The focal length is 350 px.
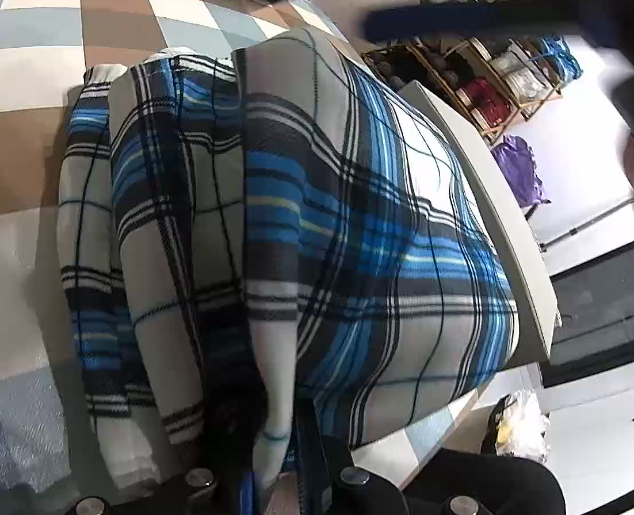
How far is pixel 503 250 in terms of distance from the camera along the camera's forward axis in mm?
436

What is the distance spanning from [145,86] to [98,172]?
3.8cm

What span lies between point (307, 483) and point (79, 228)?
112 mm

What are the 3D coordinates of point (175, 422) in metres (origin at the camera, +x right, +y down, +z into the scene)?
(-0.042, 0.048, 0.090)

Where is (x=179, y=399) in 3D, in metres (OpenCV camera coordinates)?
(-0.040, 0.041, 0.092)

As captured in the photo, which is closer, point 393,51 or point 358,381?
point 358,381

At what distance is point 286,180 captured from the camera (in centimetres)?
8.9

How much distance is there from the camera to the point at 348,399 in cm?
11.9

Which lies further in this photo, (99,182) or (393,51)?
(393,51)

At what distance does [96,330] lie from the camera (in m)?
0.099

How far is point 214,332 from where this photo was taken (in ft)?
0.328

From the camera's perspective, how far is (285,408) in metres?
0.088

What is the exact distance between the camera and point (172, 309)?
0.094 m

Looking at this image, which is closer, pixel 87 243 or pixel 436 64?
pixel 87 243

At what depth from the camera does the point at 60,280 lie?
0.100 m

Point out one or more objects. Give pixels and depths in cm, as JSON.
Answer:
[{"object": "plaid garment", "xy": [275, 228], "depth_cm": 8.7}]

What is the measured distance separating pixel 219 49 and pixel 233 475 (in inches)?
11.62
